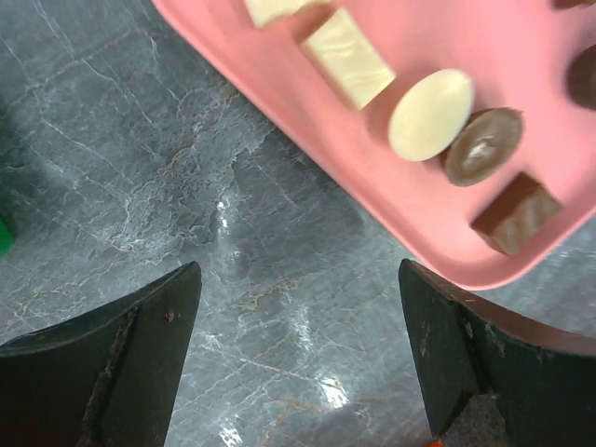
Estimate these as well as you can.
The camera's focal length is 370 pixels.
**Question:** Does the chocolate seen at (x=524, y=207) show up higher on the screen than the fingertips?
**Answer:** yes

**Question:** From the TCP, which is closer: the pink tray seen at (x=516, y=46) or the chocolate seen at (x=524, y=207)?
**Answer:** the chocolate

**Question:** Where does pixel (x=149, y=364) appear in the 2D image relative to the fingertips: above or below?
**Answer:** below

